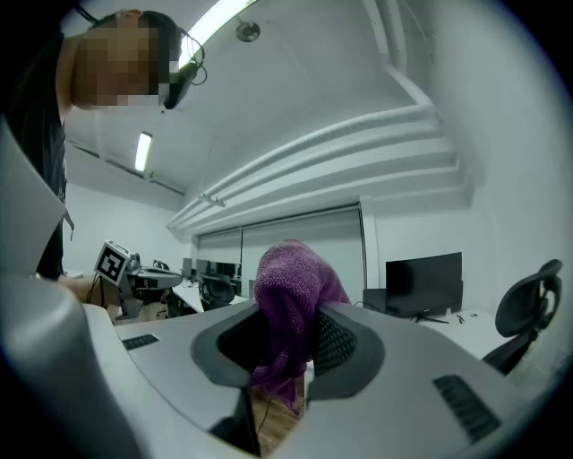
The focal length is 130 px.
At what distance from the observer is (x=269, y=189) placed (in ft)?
4.958

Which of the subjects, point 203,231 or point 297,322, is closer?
point 297,322

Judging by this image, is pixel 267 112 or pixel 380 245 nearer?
pixel 380 245

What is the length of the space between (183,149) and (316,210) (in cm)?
280.9

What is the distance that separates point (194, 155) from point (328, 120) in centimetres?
258.7

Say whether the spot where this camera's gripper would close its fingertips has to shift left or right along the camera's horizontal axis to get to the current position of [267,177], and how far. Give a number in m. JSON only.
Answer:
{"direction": "left", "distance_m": 0.199}

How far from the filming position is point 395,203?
3.086 feet

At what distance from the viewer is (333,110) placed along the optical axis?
1295 millimetres

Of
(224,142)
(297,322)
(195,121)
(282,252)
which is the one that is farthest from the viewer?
(224,142)

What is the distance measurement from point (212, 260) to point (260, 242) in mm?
1320

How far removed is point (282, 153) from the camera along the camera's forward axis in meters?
0.927

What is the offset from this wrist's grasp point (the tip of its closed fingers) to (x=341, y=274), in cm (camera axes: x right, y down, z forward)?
(52.3, 40.0, 113.8)

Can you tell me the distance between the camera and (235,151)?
224.1 cm

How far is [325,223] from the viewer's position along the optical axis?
4.671 feet

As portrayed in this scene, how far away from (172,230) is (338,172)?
395.4cm

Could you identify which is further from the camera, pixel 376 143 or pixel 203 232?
pixel 203 232

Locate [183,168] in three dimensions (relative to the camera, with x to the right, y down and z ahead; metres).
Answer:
(-2.480, -1.409, 2.569)

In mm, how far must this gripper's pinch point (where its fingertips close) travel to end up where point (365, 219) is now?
1138

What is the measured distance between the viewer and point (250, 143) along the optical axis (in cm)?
203.2

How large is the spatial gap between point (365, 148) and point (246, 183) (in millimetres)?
1136

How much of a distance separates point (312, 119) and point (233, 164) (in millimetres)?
1494

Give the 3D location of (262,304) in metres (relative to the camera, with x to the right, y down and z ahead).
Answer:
(-0.017, 0.050, 0.082)

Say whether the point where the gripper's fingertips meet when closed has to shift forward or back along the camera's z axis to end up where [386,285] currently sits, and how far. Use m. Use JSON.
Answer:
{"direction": "forward", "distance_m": 0.578}

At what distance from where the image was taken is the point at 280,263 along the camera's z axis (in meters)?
0.093

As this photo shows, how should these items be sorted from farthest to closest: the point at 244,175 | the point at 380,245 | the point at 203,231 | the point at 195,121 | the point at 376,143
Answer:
the point at 203,231, the point at 195,121, the point at 244,175, the point at 380,245, the point at 376,143

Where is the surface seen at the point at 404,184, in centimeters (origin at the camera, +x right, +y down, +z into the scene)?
(97.7, -37.7, 91.4)

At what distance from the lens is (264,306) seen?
0.269 ft
